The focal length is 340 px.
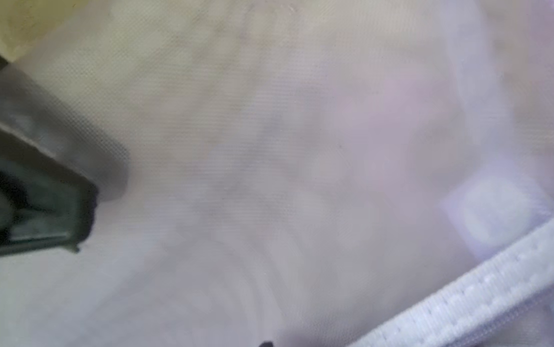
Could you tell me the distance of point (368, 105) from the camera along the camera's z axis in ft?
0.357

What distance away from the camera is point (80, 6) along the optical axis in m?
0.281

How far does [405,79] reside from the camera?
107mm

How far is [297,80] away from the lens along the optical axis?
0.408 feet

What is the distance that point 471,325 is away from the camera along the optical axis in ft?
0.227

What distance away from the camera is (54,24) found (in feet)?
0.960
